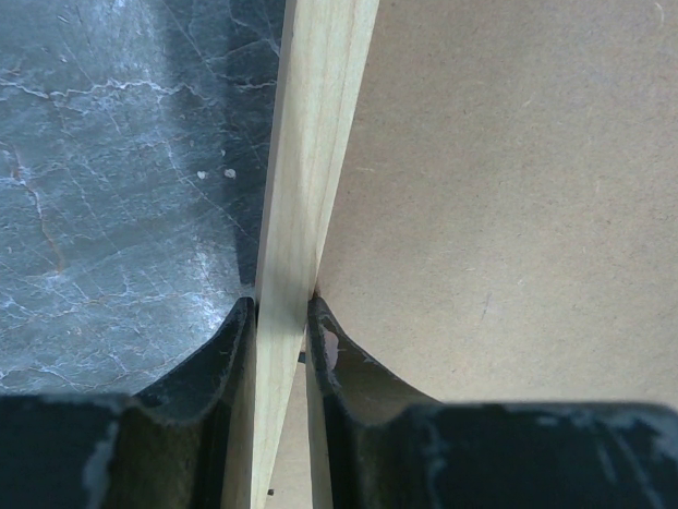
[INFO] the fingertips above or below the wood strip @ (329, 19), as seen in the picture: below
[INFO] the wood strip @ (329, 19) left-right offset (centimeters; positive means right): +1.1
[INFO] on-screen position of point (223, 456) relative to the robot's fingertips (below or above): below
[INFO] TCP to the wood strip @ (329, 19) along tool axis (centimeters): 1.6
